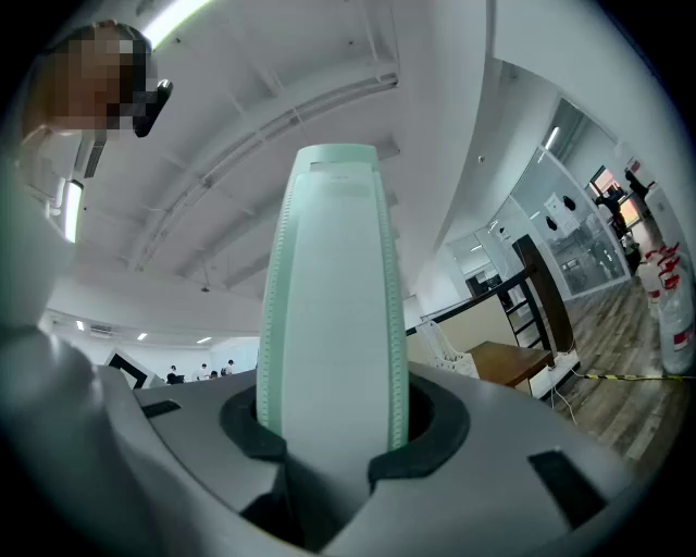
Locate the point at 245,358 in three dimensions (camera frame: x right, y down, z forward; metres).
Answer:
(-3.622, 3.009, 5.024)

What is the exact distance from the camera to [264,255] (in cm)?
397.1

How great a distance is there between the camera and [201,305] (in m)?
3.682

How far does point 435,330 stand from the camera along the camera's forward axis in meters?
0.703

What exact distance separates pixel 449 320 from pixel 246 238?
372.0 cm

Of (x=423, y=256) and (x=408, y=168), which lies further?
(x=423, y=256)

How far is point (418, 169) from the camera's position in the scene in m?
2.130

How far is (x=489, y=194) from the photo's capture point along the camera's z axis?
2.654m

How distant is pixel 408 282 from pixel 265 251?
5.204m

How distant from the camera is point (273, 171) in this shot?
2141mm

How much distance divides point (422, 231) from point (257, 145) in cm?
315.2

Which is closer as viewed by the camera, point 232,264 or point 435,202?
point 435,202

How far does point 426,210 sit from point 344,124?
1.865m

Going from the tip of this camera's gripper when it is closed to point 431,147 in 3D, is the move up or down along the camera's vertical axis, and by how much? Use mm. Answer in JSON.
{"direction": "up", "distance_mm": 1616}

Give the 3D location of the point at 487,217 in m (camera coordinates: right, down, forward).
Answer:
(3.416, -1.401, 3.089)

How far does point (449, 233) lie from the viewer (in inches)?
140.70

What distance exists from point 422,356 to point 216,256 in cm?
413.7

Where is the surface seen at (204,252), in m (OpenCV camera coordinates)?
(-3.139, -0.501, 2.993)

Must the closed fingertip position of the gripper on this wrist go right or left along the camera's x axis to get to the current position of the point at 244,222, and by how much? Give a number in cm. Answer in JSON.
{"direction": "left", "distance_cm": 197.4}

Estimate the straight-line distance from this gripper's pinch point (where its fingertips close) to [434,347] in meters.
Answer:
0.753

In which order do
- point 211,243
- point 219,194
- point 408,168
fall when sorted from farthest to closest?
point 211,243 → point 408,168 → point 219,194

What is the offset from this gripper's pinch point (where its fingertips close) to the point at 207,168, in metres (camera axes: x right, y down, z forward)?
(-1.700, -1.378, 1.337)

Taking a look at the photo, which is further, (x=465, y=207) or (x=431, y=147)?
(x=465, y=207)

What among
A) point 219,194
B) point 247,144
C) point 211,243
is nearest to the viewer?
point 247,144

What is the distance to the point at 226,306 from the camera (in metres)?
4.426

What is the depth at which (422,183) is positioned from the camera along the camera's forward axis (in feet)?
7.328

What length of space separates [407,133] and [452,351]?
8.839ft
